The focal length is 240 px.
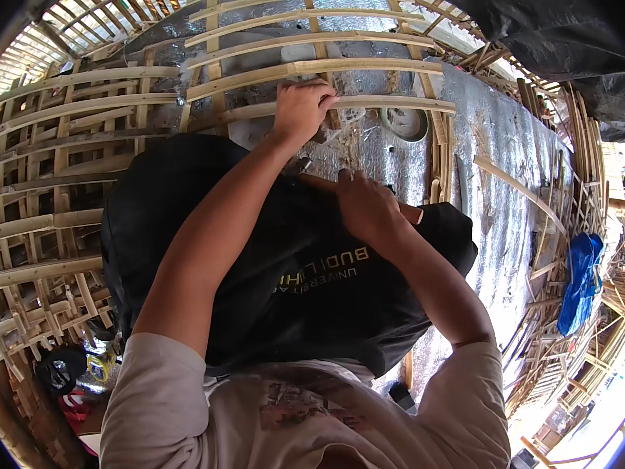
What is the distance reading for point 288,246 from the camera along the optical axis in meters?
0.372

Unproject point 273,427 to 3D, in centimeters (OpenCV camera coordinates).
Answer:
(-3.8, 19.1, 17.9)

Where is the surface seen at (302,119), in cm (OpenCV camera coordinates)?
(-1.5, -16.9, 32.3)

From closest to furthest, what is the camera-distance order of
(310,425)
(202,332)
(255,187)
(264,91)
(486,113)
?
(310,425), (202,332), (255,187), (264,91), (486,113)

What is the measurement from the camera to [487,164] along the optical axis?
46.4 centimetres

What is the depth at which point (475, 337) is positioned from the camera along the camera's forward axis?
0.260m

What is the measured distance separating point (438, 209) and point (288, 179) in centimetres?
30.0

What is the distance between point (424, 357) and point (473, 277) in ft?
0.980

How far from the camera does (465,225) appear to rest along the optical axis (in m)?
0.409

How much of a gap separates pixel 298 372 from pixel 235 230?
22.1cm

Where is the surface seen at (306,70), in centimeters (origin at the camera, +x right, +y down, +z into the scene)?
(-1.0, -30.4, 36.9)

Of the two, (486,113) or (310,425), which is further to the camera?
(486,113)

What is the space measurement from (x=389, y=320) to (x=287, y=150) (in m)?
0.316

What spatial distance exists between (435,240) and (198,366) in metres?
0.420

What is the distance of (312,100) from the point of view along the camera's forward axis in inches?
12.30

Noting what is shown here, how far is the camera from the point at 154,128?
1.300 ft

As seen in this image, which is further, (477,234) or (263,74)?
(477,234)

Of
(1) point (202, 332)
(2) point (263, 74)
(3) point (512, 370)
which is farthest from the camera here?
(3) point (512, 370)

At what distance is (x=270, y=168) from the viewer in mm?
316

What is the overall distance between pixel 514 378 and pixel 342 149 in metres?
1.579

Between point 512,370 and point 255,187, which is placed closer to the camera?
point 255,187

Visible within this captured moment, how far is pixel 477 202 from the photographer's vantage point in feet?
1.993

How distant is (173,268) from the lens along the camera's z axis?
0.707 ft
